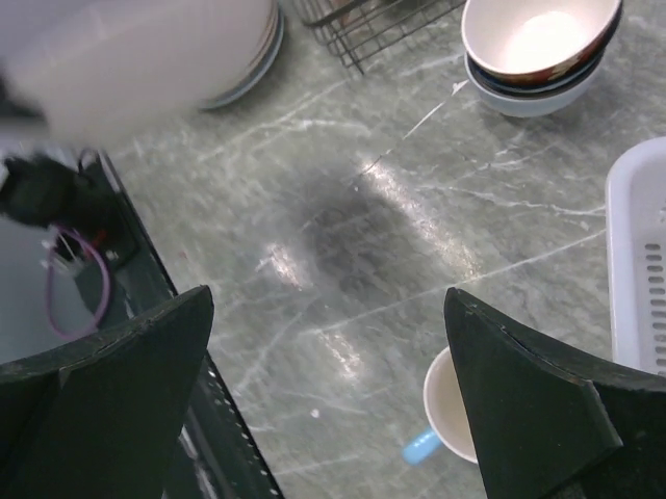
> Which is closer: pixel 502,99, pixel 258,317?
Pixel 502,99
> Which one is closer to the lens, pixel 509,357 or pixel 390,346, in this image?
Pixel 509,357
> Next: pixel 142,358 or pixel 432,414, which is closer to the camera?
Pixel 142,358
> So how far away from us is pixel 326,54 in this picture?
Approximately 21.2 inches
> Estimate the distance that separates pixel 258,317 and pixel 142,358.
Approximately 14.8 inches
> Give an estimate of the distance between pixel 326,54 and pixel 509,357.
Approximately 20.9 inches
